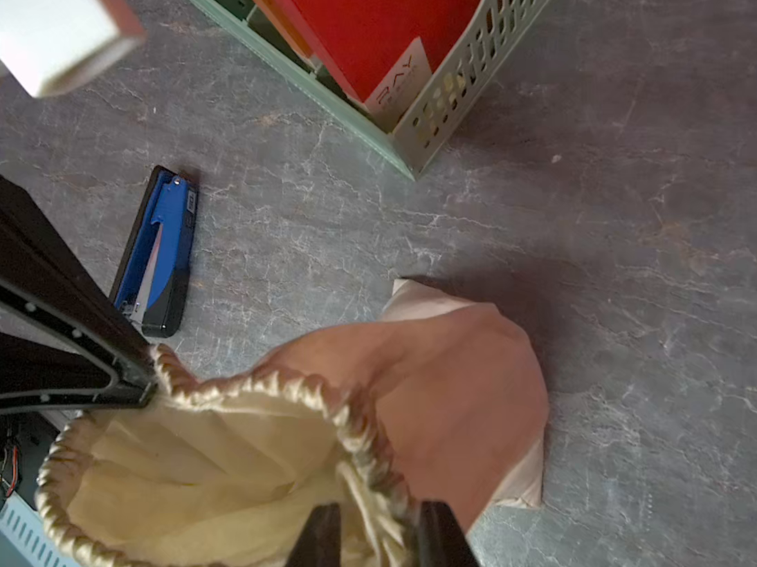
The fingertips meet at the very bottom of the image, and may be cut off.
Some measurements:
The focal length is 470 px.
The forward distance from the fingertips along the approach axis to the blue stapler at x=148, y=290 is 0.330 m.
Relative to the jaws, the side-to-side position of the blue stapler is 0.221 m left.
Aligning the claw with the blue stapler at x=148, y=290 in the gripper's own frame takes 0.221 m left and 0.133 m down.
